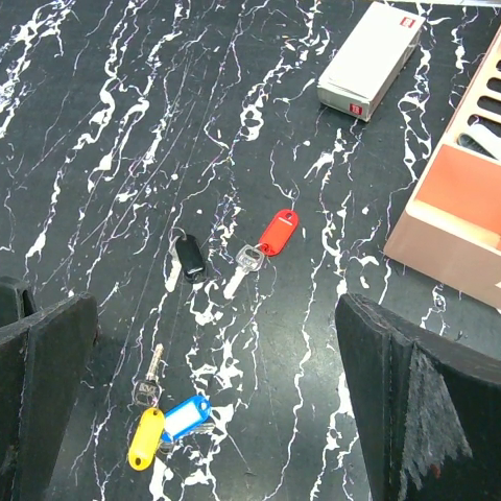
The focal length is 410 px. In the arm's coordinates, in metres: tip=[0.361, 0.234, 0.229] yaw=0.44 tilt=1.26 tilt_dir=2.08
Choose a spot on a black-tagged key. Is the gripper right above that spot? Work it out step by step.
Black-tagged key: at (187, 247)
Going straight down, the gripper lands at: (271, 363)
Offset right in the image ≈ -0.072 m
Offset up in the image ≈ 0.106 m
Image right, in the arm's axes = (cos(yaw), sin(yaw)) = (cos(0.44), sin(0.44)) = (0.905, 0.426)
Image up, in the arm's axes = (-sin(yaw), cos(yaw)) = (-0.426, 0.905)
Move = offset right × image right + offset up × image up = -0.072 × (0.905, 0.426) + 0.106 × (-0.426, 0.905) = (-0.110, 0.065) m
Goal = tip + move = (0.361, 0.234) + (-0.110, 0.065) = (0.251, 0.299) m
Distance to move = √((-0.110)² + 0.065²) = 0.128 m
Lined up (within 0.02 m)? 0.128 ≥ 0.02, so no
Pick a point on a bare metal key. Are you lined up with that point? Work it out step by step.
Bare metal key: at (249, 260)
Going straight down, the gripper lands at: (271, 363)
Offset right in the image ≈ -0.015 m
Offset up in the image ≈ 0.091 m
Image right, in the arm's axes = (cos(yaw), sin(yaw)) = (cos(0.44), sin(0.44)) = (0.905, 0.426)
Image up, in the arm's axes = (-sin(yaw), cos(yaw)) = (-0.426, 0.905)
Move = offset right × image right + offset up × image up = -0.015 × (0.905, 0.426) + 0.091 × (-0.426, 0.905) = (-0.052, 0.076) m
Goal = tip + move = (0.361, 0.234) + (-0.052, 0.076) = (0.309, 0.310) m
Distance to move = √((-0.052)² + 0.076²) = 0.092 m
Lined up (within 0.02 m)? 0.092 ≥ 0.02, so no
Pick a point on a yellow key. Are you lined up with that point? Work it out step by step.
Yellow key: at (143, 449)
Going straight down, the gripper lands at: (271, 363)
Offset right in the image ≈ -0.104 m
Offset up in the image ≈ -0.065 m
Image right, in the arm's axes = (cos(yaw), sin(yaw)) = (cos(0.44), sin(0.44)) = (0.905, 0.426)
Image up, in the arm's axes = (-sin(yaw), cos(yaw)) = (-0.426, 0.905)
Move = offset right × image right + offset up × image up = -0.104 × (0.905, 0.426) + (-0.065) × (-0.426, 0.905) = (-0.066, -0.103) m
Goal = tip + move = (0.361, 0.234) + (-0.066, -0.103) = (0.295, 0.131) m
Distance to move = √((-0.066)² + (-0.103)²) = 0.122 m
Lined up (within 0.02 m)? 0.122 ≥ 0.02, so no
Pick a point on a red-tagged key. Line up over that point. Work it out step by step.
Red-tagged key: at (282, 227)
Going straight down, the gripper lands at: (271, 363)
Offset right in the image ≈ 0.016 m
Offset up in the image ≈ 0.121 m
Image right, in the arm's axes = (cos(yaw), sin(yaw)) = (cos(0.44), sin(0.44)) = (0.905, 0.426)
Image up, in the arm's axes = (-sin(yaw), cos(yaw)) = (-0.426, 0.905)
Move = offset right × image right + offset up × image up = 0.016 × (0.905, 0.426) + 0.121 × (-0.426, 0.905) = (-0.037, 0.116) m
Goal = tip + move = (0.361, 0.234) + (-0.037, 0.116) = (0.324, 0.350) m
Distance to move = √((-0.037)² + 0.116²) = 0.122 m
Lined up before the move (within 0.02 m)? 0.122 ≥ 0.02, so no
